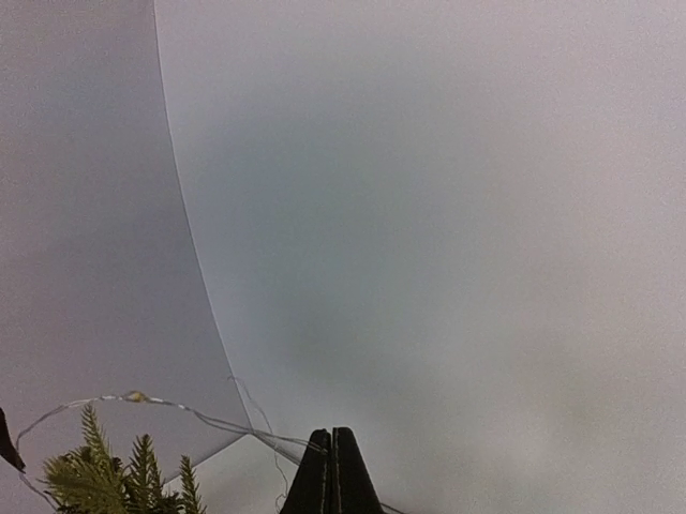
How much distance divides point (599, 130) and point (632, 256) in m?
0.093

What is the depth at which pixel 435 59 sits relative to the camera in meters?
0.266

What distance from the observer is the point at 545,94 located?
218mm

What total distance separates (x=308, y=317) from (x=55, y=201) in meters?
0.426

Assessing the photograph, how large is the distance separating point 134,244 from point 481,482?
61.0cm

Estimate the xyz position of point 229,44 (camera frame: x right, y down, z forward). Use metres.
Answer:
(-0.141, -0.286, 0.423)

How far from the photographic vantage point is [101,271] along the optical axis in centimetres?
50.9

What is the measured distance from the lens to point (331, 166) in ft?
1.226

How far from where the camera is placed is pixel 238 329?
61.4cm

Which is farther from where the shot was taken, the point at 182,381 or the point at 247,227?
the point at 182,381

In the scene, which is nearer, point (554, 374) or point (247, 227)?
point (554, 374)

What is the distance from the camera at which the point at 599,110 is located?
0.637 ft

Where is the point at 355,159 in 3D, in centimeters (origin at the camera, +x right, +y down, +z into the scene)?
(1.9, -9.7, 35.2)

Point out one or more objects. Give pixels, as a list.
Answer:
- thin silver wire [193,409]

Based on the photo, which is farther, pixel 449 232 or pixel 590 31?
pixel 449 232

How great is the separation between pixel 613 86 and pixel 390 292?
10.86 inches

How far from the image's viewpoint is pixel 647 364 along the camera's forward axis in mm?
208

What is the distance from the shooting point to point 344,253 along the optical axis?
1.303 ft
